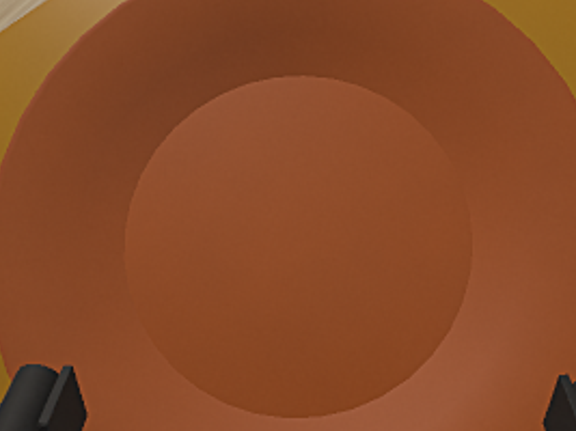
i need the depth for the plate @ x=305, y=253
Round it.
21 cm.
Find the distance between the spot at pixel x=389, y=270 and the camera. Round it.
21 cm.
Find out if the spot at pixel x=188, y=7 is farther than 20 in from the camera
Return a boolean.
False
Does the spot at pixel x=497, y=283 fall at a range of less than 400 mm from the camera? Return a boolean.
True
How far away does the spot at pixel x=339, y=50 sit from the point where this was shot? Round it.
23 cm.
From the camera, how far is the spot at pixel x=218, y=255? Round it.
22 cm.
